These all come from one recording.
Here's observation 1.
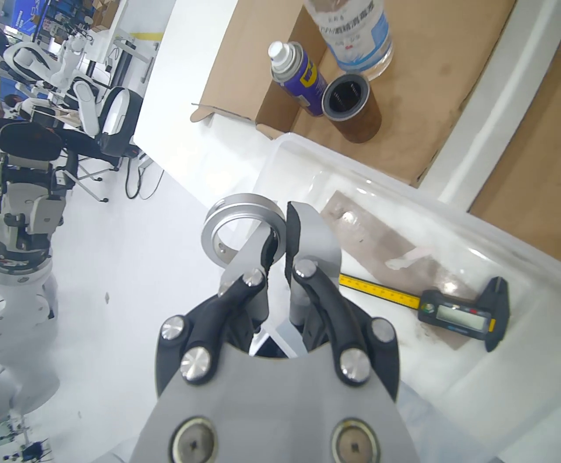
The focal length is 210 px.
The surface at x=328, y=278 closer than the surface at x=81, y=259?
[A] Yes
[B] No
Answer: A
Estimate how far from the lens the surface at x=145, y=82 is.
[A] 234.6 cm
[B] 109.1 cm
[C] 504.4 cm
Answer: A
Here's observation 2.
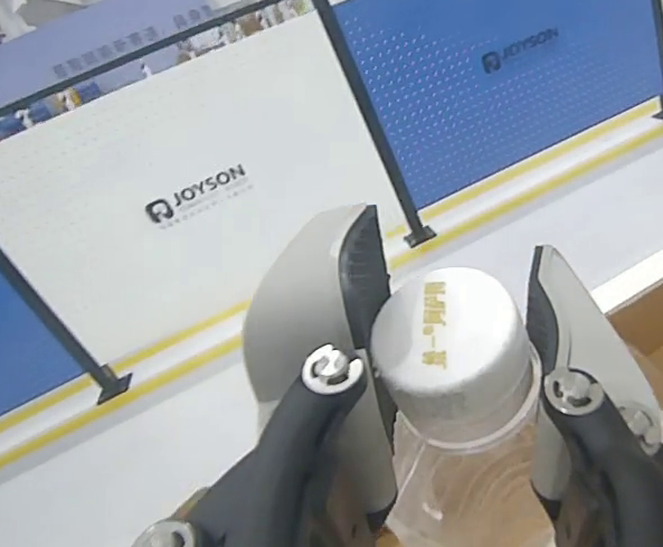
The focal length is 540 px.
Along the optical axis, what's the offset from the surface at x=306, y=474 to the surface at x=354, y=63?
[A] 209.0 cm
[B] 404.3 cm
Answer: A
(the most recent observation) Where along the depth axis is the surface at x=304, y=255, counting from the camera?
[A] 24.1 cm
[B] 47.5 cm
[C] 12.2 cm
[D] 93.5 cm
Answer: C
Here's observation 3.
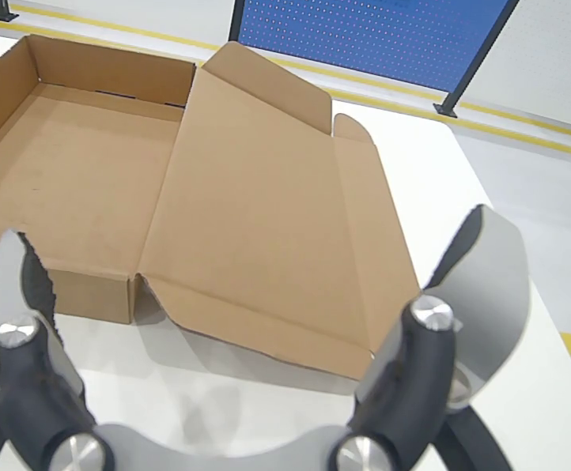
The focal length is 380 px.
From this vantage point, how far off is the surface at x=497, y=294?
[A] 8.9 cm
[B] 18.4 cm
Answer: A
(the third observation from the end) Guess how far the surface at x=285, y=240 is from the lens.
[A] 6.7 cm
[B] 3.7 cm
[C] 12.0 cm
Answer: C
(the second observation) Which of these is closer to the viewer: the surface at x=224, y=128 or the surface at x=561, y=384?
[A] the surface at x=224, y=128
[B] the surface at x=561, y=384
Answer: B
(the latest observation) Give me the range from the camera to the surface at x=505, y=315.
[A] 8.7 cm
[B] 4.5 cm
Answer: A
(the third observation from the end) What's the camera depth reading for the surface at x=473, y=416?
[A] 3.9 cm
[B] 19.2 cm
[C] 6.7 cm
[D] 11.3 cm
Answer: B
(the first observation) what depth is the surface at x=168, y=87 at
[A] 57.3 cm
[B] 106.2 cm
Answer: A
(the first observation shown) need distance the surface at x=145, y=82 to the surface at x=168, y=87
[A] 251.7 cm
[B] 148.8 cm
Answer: A
